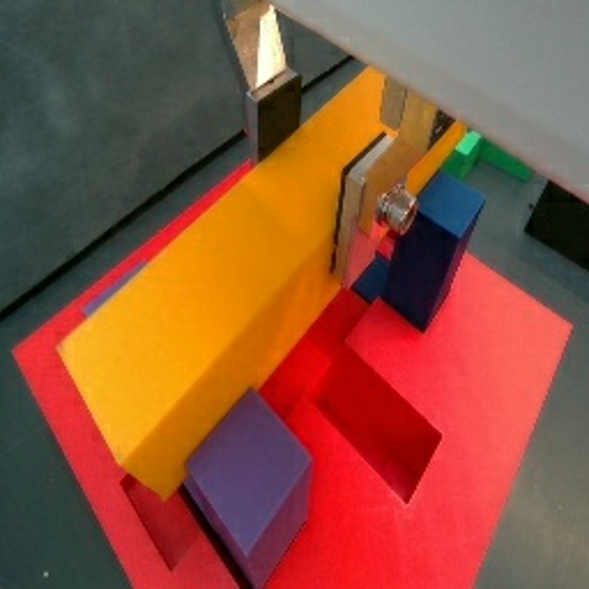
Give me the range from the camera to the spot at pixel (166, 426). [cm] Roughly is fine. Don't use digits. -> Ten centimetres.
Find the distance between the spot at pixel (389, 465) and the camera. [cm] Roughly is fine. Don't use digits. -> Twenty-two centimetres.
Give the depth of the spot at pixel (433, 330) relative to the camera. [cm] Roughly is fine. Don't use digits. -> Twenty-one centimetres.
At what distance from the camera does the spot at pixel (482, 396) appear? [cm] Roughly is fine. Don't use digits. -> Nineteen centimetres.
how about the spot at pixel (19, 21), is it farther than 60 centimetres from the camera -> No.
